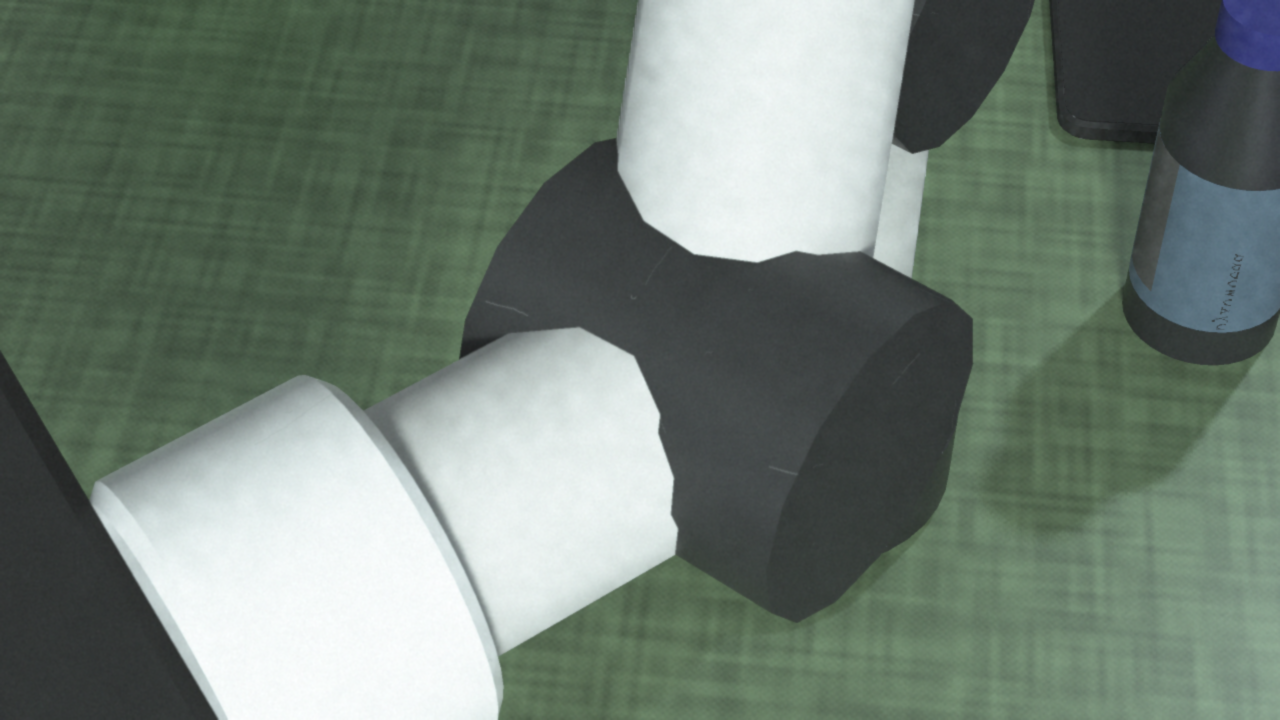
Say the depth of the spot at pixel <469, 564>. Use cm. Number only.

46.5

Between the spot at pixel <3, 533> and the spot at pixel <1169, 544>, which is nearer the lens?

spot at pixel <3, 533>

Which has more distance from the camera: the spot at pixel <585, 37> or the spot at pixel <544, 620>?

spot at pixel <585, 37>

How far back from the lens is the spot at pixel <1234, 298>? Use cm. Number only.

81.1

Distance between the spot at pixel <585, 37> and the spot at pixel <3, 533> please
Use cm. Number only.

51.3

